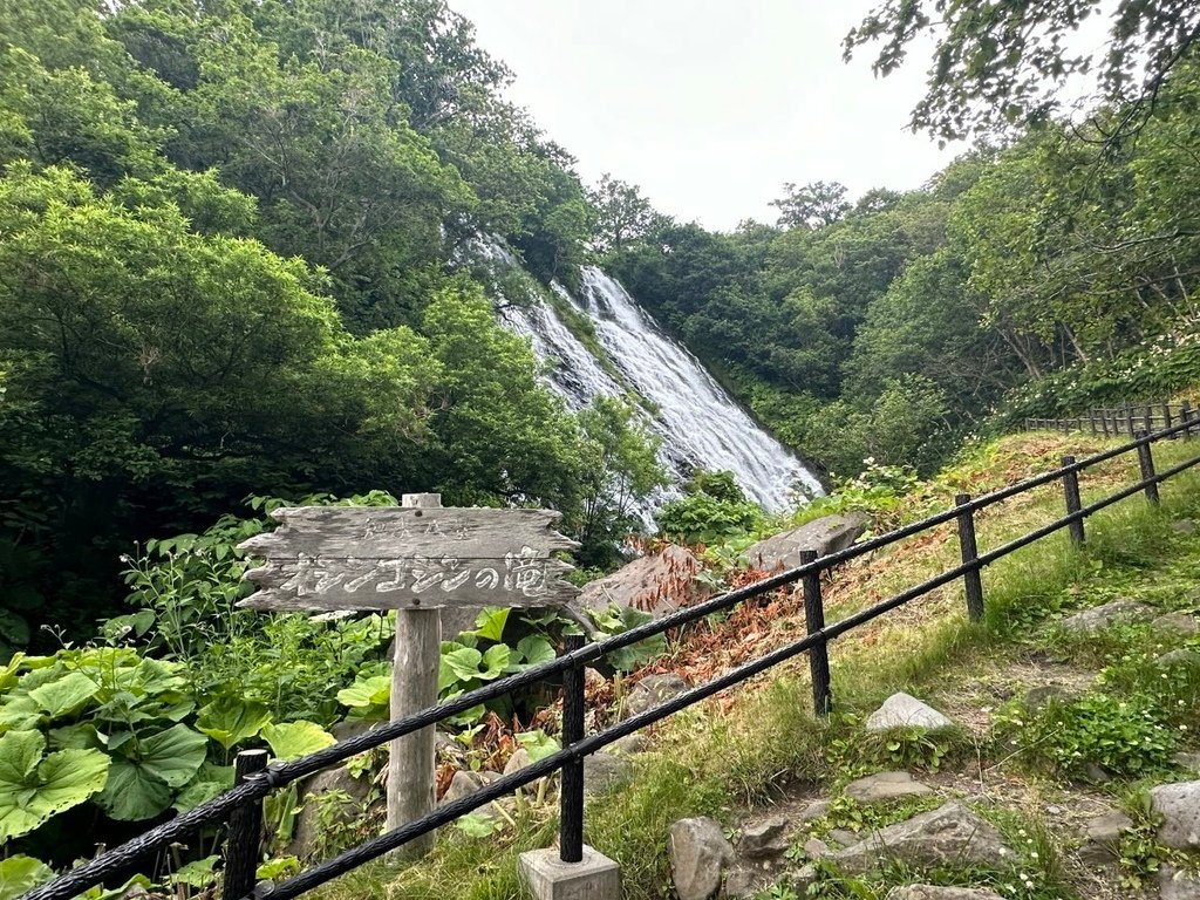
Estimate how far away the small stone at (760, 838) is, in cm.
250.2
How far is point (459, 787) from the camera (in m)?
3.44
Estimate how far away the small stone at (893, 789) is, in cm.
270.5
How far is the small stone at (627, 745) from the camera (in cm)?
365.2
